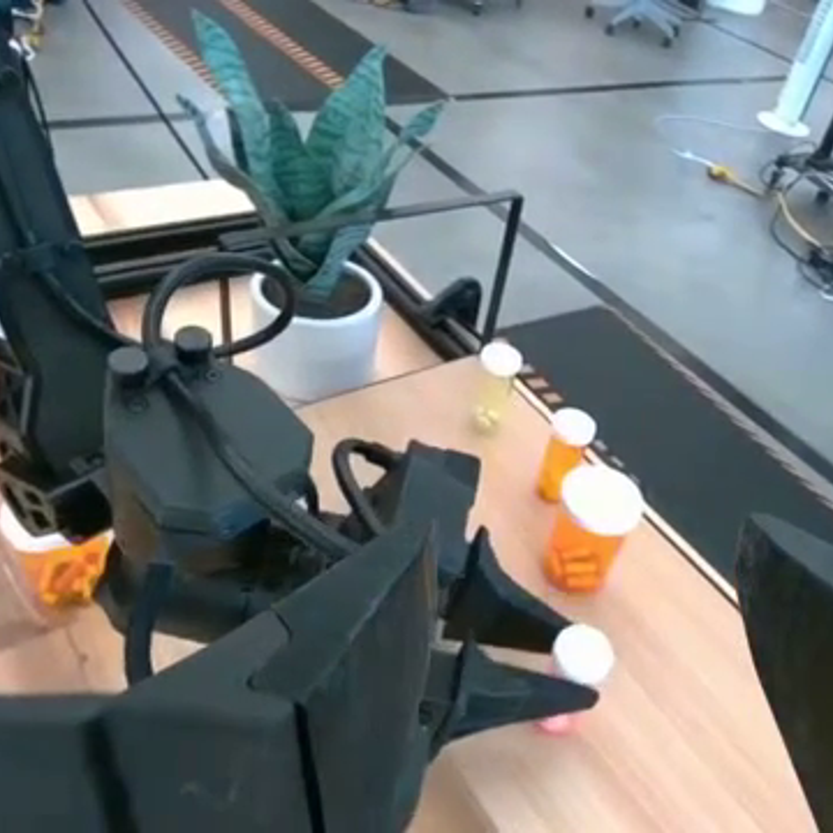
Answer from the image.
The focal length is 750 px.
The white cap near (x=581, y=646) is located 0.252 m from the end effector's fingertips.
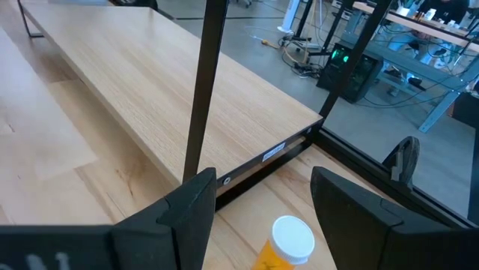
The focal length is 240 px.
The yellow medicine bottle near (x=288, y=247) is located 0.059 m from the end effector's fingertips.
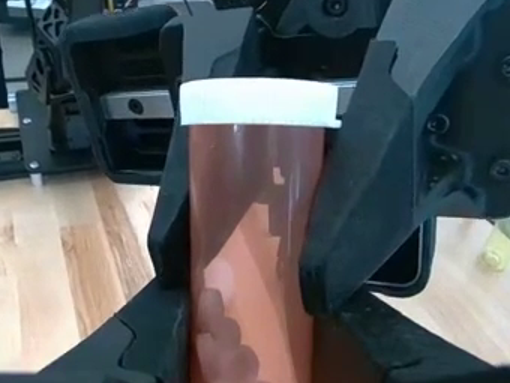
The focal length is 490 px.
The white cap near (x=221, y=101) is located 0.046 m from the end effector's fingertips.
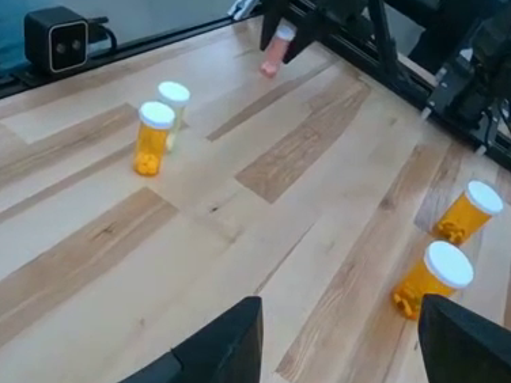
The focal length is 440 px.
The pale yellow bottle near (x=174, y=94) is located 0.319 m from the end effector's fingertips.
